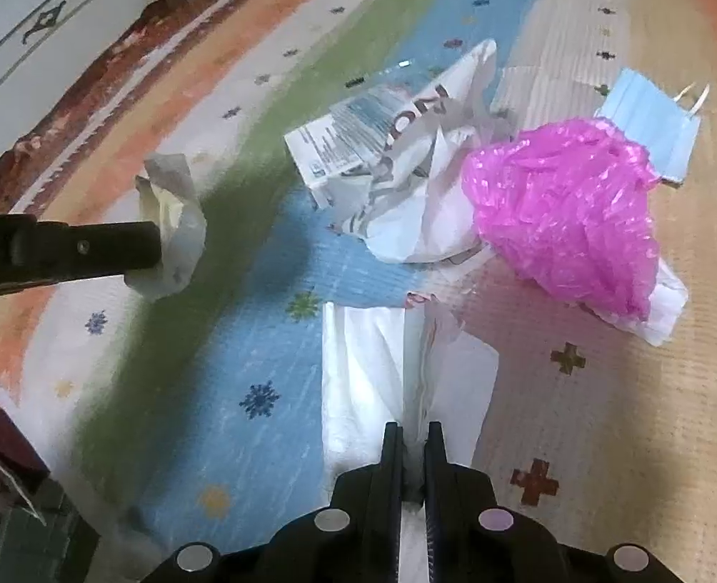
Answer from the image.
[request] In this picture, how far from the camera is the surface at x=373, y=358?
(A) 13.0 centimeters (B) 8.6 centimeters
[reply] A
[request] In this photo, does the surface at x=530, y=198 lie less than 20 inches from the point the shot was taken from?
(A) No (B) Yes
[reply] B
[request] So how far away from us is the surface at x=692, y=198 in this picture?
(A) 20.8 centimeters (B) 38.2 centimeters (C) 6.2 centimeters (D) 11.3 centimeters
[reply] A
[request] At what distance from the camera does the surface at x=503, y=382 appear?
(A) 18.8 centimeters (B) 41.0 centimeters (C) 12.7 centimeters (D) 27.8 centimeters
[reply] A
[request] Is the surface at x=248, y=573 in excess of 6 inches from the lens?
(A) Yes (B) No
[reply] B
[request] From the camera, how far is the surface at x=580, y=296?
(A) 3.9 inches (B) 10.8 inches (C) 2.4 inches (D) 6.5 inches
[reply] D
